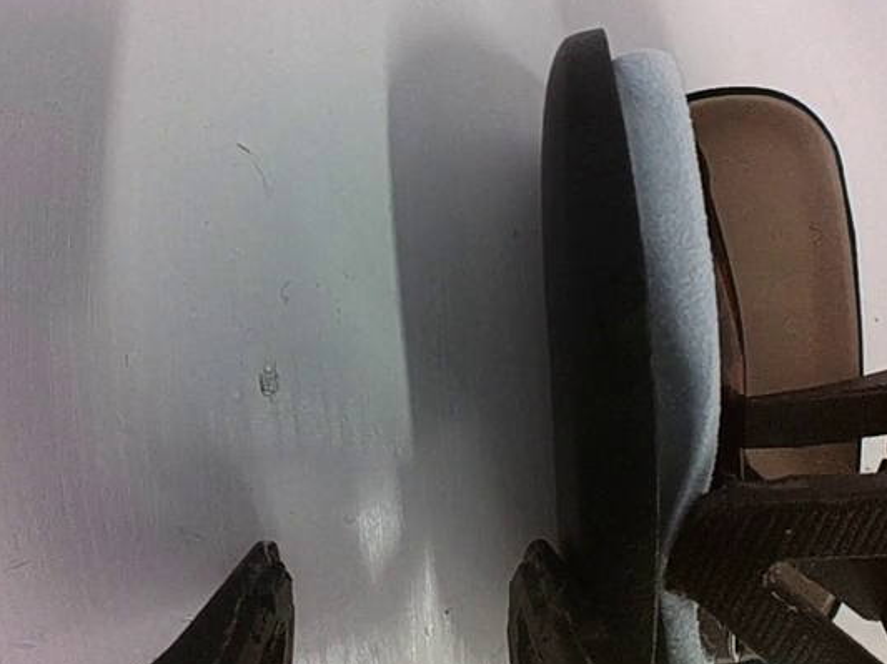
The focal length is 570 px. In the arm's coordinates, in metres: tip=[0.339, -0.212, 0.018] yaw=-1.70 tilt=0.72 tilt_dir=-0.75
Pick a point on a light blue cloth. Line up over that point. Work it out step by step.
Light blue cloth: pixel (683, 305)
Going straight down, the gripper lands at: (373, 550)
Error right in the image ≈ 0.021 m
Error up in the image ≈ 0.046 m
Image right, in the arm's axes = (cos(yaw), sin(yaw)) = (cos(-1.70), sin(-1.70)) = (-0.129, -0.992)
Image up, in the arm's axes = (-sin(yaw), cos(yaw)) = (0.992, -0.129)
Move = error right * image right + error up * image up = 0.021 * (-0.129, -0.992) + 0.046 * (0.992, -0.129) = (0.043, -0.027) m
Target = tip + move = (0.339, -0.212) + (0.043, -0.027) = (0.382, -0.239) m
Distance to move = sqrt(0.043^2 + (-0.027)^2) = 0.051 m
Lined up before moving (within 0.02 m)? 0.051 >= 0.02, so no
